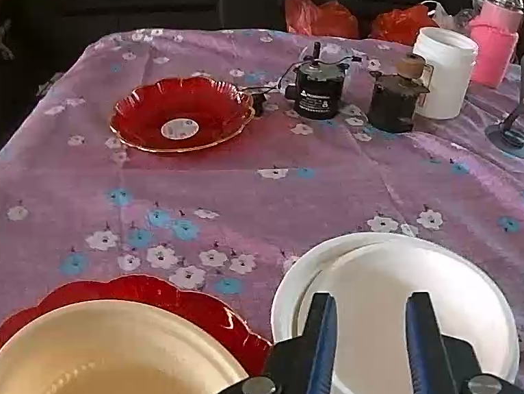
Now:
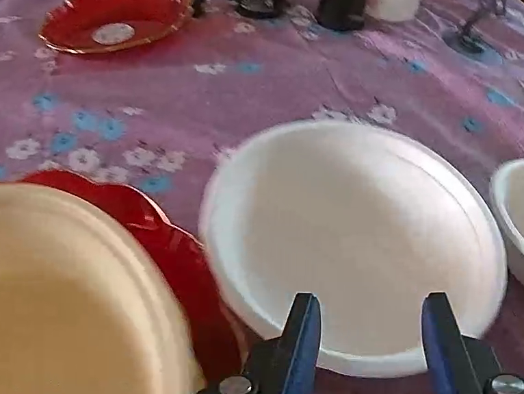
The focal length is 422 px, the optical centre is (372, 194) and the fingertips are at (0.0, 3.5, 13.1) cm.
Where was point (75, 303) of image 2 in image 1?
[163, 385]
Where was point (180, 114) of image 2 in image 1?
[247, 218]
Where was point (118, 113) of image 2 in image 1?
[191, 214]
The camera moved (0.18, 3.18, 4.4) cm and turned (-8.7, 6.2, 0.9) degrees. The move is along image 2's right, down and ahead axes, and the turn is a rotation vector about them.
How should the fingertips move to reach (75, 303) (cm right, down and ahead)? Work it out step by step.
In image 1: (163, 385)
Lens distortion: too large to triangulate
Depth by eye ≈ 13.6 cm
Right of the camera ≈ -12.1 cm
Down from the camera ≈ 4.4 cm
Offset = (right, down, depth) − fingertips = (-12.1, 4.4, 13.6) − (0.0, 3.5, 13.1) = (-12.1, 0.9, 0.5) cm
Would closing now pinch that exact spot? no
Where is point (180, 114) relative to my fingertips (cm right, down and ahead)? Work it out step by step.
In image 1: (247, 218)
Lens distortion: too large to triangulate
Depth by eye ≈ 29.2 cm
Right of the camera ≈ -14.6 cm
Down from the camera ≈ -6.1 cm
Offset = (right, down, depth) − fingertips = (-14.6, -6.1, 29.2) − (0.0, 3.5, 13.1) = (-14.6, -9.6, 16.1) cm
Would closing now pinch that exact spot? no
